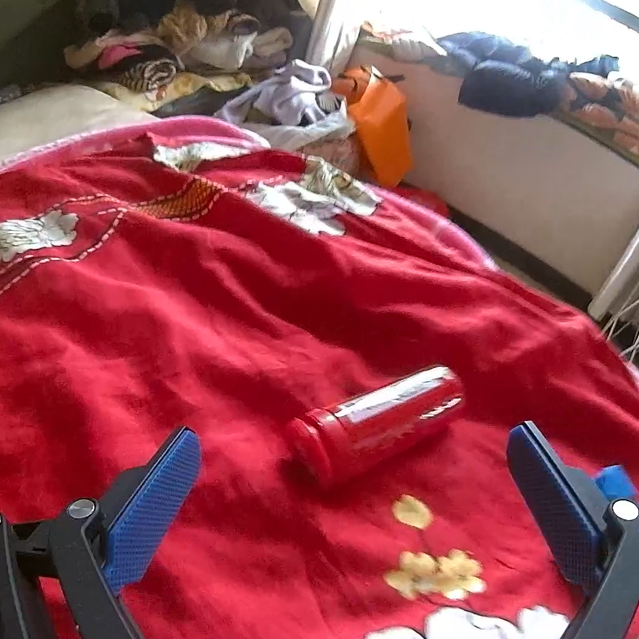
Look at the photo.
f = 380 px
**Which half of the picture would contain the blue plastic wad, left or right, after a flip that keeps the left and right edges where they are? Format: JSON**
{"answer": "right"}

**From the viewpoint of someone looking back toward the camera, is the blue plastic wad on their right or left? Format: JSON**
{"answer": "left"}

